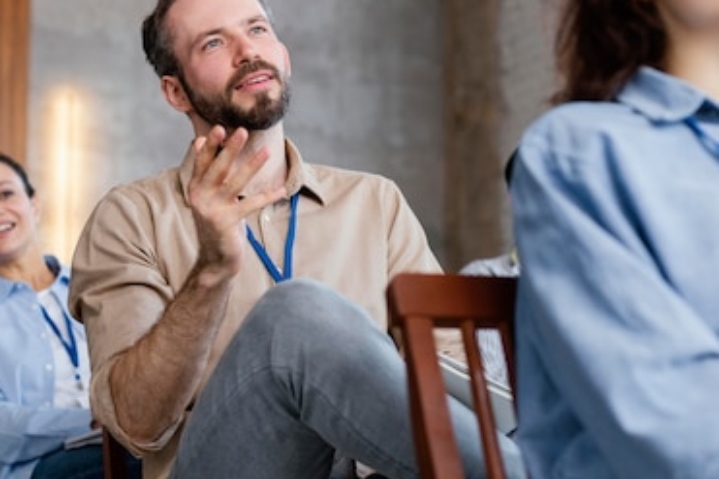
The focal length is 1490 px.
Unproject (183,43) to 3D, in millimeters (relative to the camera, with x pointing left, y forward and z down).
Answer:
(265, 2234, -295)

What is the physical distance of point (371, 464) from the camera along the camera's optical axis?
5.32ft

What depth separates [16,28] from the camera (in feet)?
21.6

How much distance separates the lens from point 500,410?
218 cm

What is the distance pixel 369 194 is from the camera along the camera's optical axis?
7.28ft

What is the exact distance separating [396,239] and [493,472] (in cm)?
95

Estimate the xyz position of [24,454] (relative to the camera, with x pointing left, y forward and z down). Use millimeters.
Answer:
(645, 2884, 413)

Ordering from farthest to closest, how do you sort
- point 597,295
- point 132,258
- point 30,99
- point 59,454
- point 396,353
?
point 30,99, point 59,454, point 132,258, point 396,353, point 597,295

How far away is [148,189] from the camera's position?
2.17 m

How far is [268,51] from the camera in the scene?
2182mm

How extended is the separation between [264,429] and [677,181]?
2.18 feet

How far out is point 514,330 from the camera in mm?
1386

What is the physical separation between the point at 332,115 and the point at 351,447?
6178 millimetres

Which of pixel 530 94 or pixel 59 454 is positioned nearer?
pixel 59 454

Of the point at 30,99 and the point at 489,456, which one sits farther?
the point at 30,99

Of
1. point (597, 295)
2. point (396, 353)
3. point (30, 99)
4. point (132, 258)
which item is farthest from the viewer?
point (30, 99)

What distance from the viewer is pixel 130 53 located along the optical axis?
737 centimetres

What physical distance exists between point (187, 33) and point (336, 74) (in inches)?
219

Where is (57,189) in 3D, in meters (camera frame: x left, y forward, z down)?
(1.45, 7.13, -0.24)

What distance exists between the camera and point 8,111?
6.53 meters

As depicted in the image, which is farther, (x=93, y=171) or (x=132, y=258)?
(x=93, y=171)

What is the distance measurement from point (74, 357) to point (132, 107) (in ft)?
13.2

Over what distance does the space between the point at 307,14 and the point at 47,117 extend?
57.4 inches
